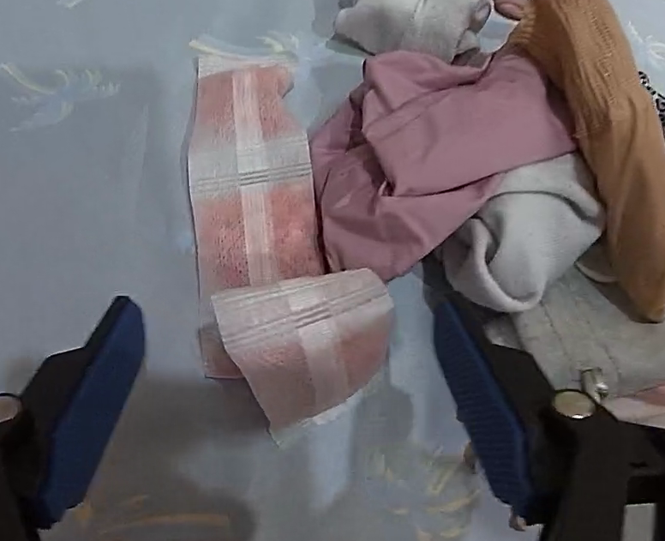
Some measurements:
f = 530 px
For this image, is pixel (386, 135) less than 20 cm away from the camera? yep
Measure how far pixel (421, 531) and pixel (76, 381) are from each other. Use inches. 4.4 in
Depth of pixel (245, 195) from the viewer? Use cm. 15.9 cm
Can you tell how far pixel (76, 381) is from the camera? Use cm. 8.2 cm
